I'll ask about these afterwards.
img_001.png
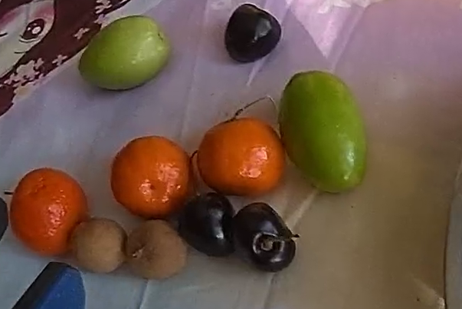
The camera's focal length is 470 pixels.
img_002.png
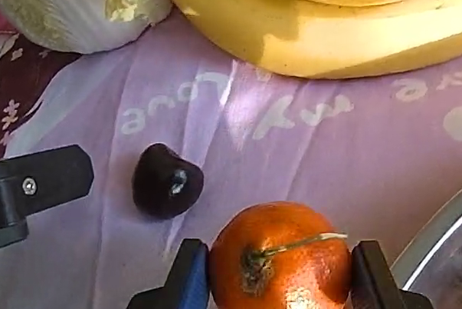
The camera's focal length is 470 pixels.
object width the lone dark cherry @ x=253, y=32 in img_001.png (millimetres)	29
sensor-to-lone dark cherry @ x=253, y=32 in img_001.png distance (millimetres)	240
